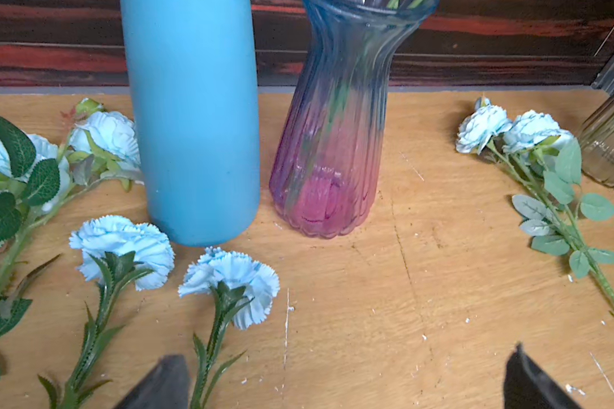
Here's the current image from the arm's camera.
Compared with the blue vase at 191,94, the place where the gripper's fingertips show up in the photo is lower.
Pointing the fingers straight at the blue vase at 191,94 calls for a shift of 3.6 in to the left and 0.5 in up.
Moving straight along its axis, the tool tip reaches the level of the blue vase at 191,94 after 6.6 in.
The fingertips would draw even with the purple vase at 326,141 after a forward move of 8.2 in.
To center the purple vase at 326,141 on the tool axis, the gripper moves 0.3 in to the left and 1.5 in down.
